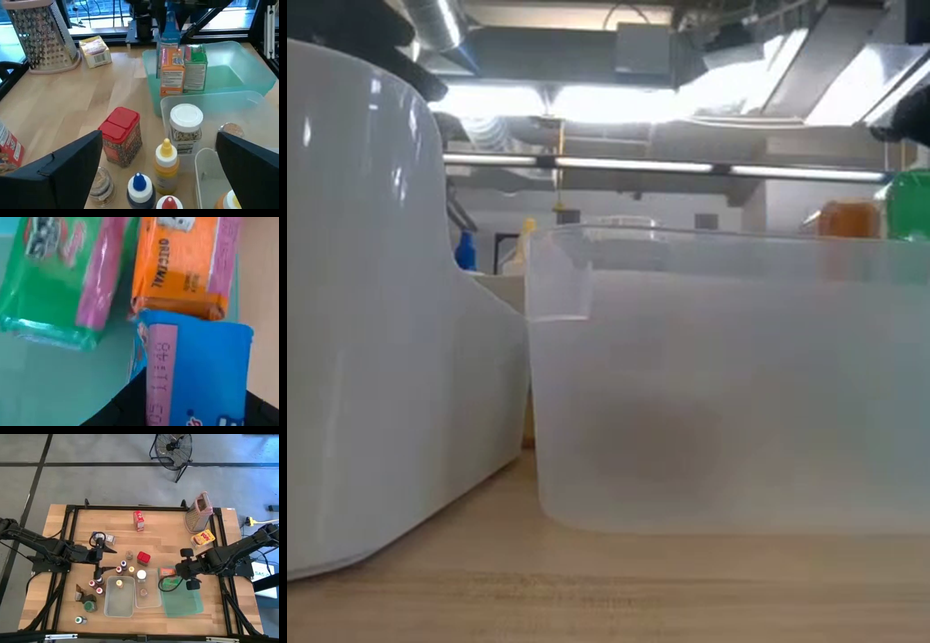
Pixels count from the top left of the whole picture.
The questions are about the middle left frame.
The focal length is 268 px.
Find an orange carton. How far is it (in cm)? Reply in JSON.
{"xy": [180, 245], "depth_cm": 9.2}
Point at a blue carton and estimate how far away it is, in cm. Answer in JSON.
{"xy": [198, 392], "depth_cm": 6.8}
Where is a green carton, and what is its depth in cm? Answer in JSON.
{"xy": [61, 262], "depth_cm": 9.3}
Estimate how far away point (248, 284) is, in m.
0.236
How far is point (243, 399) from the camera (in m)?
0.069
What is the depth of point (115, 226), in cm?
9.8
